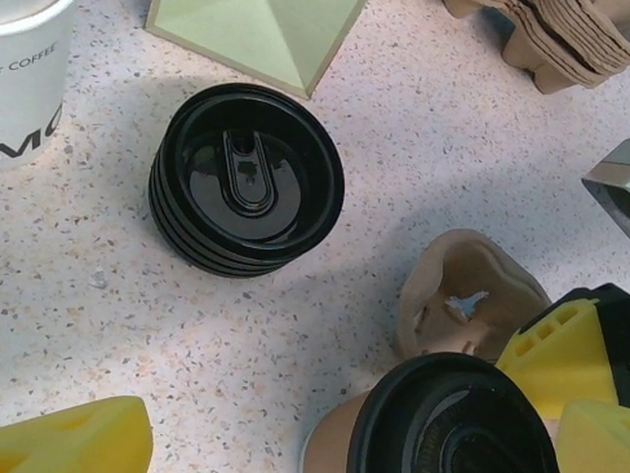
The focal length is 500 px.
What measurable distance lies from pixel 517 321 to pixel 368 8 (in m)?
0.267

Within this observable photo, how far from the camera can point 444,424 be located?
0.575 ft

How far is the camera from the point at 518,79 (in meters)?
0.451

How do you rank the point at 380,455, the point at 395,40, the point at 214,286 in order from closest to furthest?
1. the point at 380,455
2. the point at 214,286
3. the point at 395,40

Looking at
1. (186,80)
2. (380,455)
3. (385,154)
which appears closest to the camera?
(380,455)

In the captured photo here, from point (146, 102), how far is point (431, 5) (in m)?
0.277

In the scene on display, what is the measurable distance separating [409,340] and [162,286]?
5.35 inches

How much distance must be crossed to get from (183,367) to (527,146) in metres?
0.332

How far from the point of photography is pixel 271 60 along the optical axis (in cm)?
31.8

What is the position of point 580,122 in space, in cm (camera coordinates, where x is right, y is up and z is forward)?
(25.7, 11.1, 46.9)

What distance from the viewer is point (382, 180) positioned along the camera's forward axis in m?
0.341

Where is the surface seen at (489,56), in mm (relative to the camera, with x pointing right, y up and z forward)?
(159, 164, 446)

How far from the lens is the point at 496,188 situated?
38.5 centimetres

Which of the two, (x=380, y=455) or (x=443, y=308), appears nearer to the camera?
(x=380, y=455)

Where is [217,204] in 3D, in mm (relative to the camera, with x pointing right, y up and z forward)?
(-46, 15, 243)

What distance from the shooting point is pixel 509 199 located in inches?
15.17

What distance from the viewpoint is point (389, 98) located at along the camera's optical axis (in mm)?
373

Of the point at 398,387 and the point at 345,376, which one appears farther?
the point at 345,376

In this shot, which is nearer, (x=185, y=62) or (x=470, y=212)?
(x=185, y=62)

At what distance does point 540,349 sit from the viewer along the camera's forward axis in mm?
215

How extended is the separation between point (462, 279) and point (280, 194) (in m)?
0.130

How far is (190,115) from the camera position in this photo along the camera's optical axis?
9.16 inches

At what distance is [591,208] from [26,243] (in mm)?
420
